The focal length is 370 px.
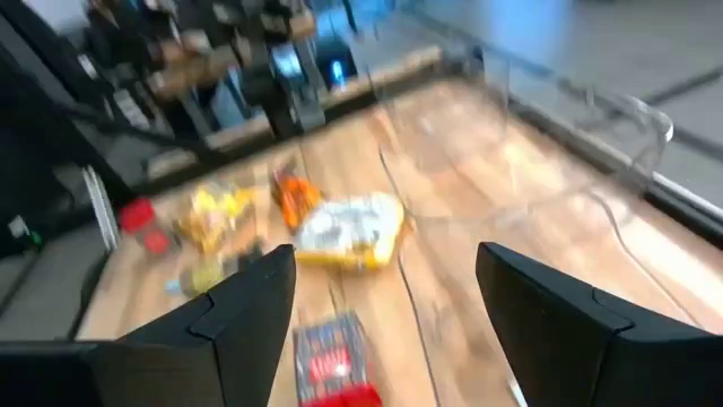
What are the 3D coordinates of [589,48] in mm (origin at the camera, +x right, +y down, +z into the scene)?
(1494, -995, 2369)

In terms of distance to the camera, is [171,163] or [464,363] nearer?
[464,363]

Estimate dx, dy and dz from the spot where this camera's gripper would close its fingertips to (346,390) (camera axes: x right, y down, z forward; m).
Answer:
(-0.021, 0.134, 0.186)

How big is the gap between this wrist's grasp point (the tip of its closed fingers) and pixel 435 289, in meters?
0.304

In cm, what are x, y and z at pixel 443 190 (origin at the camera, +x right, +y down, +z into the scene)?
(11.6, -1.5, 51.1)

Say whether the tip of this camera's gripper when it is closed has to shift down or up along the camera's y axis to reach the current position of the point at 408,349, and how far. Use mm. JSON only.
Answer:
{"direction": "down", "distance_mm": 125}

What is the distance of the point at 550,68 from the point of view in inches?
90.97

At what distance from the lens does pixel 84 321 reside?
526 mm

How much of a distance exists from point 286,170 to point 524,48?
2.599 meters

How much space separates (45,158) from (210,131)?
107.1 centimetres

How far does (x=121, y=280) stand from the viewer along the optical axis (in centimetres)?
57.4

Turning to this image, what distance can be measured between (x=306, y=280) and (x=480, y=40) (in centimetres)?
306.1

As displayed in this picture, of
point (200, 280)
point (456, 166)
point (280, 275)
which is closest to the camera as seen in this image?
point (280, 275)

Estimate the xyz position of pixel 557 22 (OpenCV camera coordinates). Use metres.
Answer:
(1.530, -1.383, 2.816)

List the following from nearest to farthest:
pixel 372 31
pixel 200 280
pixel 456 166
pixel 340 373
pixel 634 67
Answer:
pixel 340 373, pixel 200 280, pixel 456 166, pixel 634 67, pixel 372 31

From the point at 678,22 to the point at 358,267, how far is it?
9.662 feet

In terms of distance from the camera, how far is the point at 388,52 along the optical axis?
340.7cm

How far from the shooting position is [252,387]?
7.5cm

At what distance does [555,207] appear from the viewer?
428 mm

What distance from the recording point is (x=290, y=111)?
74.4 centimetres

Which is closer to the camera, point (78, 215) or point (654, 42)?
point (78, 215)

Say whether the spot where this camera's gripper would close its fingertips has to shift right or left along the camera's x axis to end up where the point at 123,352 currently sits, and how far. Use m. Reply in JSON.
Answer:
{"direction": "left", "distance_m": 0.036}

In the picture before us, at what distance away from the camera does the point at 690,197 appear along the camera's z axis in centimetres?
36.1

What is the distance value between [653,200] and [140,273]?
0.692 m

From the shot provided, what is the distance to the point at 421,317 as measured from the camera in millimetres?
375

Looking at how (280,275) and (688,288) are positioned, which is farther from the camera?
(688,288)

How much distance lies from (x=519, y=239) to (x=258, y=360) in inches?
15.26
